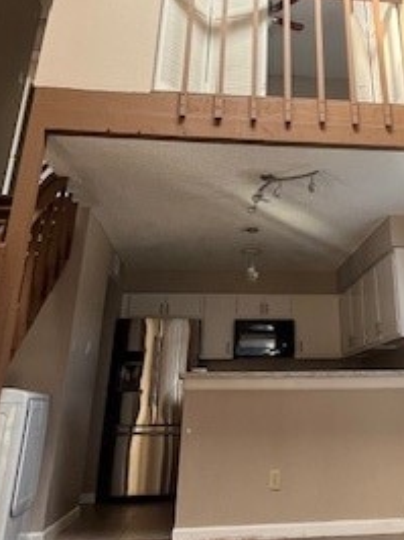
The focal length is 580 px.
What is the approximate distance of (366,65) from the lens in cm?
379

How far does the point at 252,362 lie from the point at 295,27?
410cm

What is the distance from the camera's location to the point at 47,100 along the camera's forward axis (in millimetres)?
3462

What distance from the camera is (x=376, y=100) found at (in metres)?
3.64

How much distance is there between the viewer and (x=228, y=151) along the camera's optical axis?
11.9ft

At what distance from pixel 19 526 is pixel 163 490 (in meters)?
2.55

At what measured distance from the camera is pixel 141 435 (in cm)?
668

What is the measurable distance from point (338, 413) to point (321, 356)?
254 centimetres

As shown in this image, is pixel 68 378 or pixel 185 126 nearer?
pixel 185 126

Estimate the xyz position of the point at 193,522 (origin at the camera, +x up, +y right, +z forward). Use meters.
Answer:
(-1.66, 0.00, 4.66)

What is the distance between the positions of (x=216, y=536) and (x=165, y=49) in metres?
3.34

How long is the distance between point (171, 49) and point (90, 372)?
3.42 meters

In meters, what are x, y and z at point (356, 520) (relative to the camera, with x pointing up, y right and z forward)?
(-1.73, 1.15, 4.62)

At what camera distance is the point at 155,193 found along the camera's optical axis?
4.55 meters

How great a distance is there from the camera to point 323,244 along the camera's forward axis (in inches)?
234

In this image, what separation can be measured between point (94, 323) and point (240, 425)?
190 cm

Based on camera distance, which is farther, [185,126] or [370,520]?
[370,520]

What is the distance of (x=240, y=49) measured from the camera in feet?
12.5

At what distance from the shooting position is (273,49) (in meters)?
6.09

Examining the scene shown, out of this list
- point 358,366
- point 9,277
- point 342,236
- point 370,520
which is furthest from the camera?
point 358,366

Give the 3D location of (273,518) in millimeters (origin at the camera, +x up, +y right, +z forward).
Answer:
(-1685, 553, 4672)

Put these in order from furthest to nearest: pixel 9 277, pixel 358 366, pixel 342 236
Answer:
pixel 358 366 > pixel 342 236 > pixel 9 277

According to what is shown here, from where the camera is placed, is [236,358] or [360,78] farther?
[236,358]
